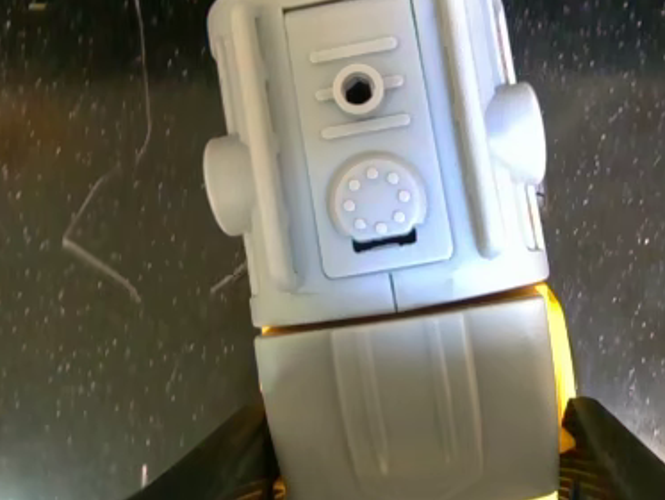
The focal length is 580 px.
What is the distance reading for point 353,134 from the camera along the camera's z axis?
78 mm

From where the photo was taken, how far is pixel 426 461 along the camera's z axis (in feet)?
0.253

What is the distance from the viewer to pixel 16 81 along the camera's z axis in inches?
5.94

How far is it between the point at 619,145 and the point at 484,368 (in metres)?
0.102

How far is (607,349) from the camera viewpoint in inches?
5.67

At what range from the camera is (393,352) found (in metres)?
0.076

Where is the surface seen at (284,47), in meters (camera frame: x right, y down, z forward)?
(-0.006, -0.028, 0.082)

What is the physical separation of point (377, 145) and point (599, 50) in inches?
4.16

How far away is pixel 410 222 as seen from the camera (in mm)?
75

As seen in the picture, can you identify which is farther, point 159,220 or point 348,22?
point 159,220

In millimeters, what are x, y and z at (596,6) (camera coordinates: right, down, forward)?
(72, -67, 151)

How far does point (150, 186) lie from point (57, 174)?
0.022m

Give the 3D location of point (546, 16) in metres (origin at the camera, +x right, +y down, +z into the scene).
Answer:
(0.058, -0.063, 0.151)

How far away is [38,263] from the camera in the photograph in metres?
0.148

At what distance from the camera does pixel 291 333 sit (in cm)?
8.0

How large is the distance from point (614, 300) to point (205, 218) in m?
0.107

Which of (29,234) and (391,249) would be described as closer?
(391,249)

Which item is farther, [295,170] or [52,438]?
[52,438]

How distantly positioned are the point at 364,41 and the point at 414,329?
0.040 meters

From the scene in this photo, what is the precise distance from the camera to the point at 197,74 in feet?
0.493
